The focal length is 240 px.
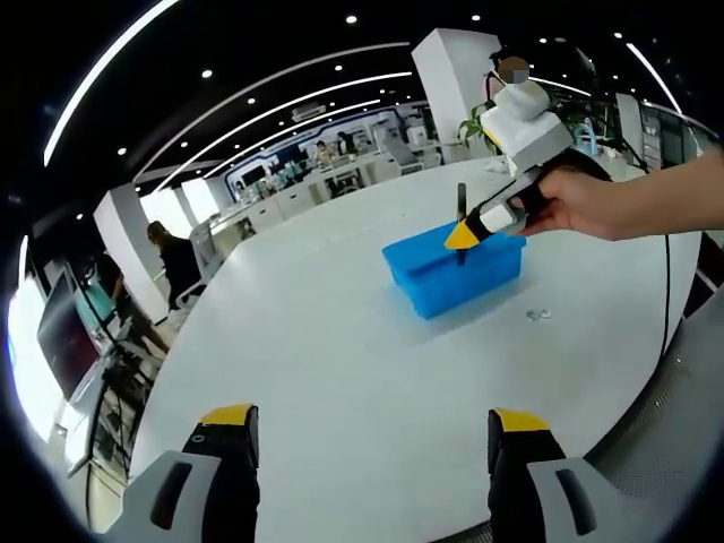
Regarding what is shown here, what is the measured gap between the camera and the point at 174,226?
337.5cm

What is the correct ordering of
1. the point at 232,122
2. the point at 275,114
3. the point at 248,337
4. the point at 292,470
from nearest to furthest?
1. the point at 292,470
2. the point at 248,337
3. the point at 232,122
4. the point at 275,114

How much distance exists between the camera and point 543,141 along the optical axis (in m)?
0.119

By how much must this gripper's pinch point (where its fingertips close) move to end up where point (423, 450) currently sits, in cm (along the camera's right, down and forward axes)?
(3.7, 7.0, 4.7)

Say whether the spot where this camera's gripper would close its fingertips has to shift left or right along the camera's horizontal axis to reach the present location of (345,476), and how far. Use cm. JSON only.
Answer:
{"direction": "left", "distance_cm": 2.8}

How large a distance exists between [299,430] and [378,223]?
1.670ft

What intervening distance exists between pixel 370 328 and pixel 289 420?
149mm

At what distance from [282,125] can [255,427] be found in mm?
5930

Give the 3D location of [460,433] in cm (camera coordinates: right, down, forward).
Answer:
(7.1, 11.5, 16.4)

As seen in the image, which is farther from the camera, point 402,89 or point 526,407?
point 402,89

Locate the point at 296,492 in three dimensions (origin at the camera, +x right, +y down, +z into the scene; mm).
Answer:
(-70, 179, 152)

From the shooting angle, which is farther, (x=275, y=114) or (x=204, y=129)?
(x=275, y=114)

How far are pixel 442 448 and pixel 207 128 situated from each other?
485.2cm

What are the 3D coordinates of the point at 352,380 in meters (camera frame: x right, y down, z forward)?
(-0.024, 0.093, 0.243)

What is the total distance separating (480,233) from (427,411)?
0.578ft

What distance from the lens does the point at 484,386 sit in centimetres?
19.0

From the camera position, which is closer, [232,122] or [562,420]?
[562,420]

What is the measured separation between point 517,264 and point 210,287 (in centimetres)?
83.1

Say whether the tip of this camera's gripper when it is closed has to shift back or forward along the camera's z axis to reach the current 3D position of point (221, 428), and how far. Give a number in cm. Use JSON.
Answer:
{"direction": "back", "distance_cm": 4.3}

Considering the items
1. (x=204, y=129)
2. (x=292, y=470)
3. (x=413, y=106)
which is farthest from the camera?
(x=413, y=106)

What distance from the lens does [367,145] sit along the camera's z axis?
14.655 feet

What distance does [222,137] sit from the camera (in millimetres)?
3012

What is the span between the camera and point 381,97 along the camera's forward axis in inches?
158.85

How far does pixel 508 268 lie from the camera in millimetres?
274

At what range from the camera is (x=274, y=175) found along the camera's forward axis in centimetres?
423.4

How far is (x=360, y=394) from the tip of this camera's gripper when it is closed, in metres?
0.120

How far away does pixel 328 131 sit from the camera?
428.5 centimetres
